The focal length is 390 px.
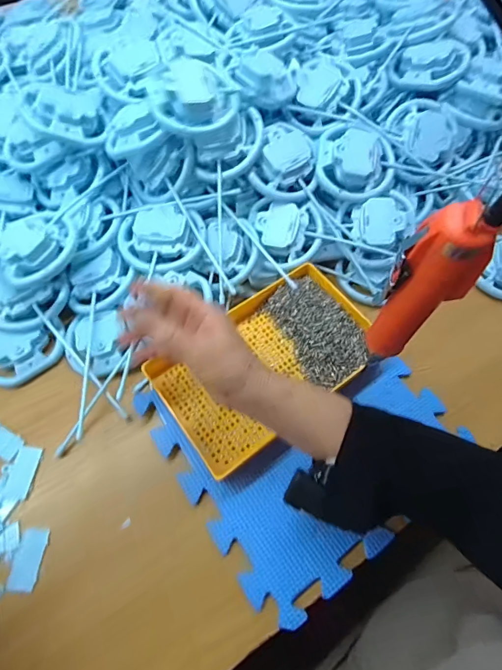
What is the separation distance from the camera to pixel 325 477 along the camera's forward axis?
12.61 inches

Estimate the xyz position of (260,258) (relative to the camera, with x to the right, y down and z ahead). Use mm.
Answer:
(12, -96, 495)

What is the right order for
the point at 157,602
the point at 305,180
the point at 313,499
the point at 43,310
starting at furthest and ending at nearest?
1. the point at 305,180
2. the point at 43,310
3. the point at 157,602
4. the point at 313,499

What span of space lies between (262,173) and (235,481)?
14.25 inches

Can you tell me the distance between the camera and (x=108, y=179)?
514mm

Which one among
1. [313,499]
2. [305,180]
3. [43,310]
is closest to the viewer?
[313,499]

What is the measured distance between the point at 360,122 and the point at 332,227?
145mm

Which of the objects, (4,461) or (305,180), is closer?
(4,461)

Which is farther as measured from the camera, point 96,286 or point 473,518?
point 96,286

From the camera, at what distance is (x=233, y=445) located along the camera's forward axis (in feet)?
1.355

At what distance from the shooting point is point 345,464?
31.8 cm

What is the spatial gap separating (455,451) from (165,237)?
0.373 metres

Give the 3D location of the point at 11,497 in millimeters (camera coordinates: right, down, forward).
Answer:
(-248, 167, 403)

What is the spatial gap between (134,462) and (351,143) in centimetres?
45.9

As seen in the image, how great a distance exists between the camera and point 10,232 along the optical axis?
0.438 meters

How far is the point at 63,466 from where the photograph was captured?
0.421 meters

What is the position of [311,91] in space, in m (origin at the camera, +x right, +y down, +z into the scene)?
(0.080, -0.319, 0.511)

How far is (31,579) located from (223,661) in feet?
0.649

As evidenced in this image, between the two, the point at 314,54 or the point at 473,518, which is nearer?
the point at 473,518

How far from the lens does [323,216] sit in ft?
1.623

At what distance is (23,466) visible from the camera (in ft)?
1.362

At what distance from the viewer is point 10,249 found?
42.6cm

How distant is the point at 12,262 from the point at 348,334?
0.385 meters
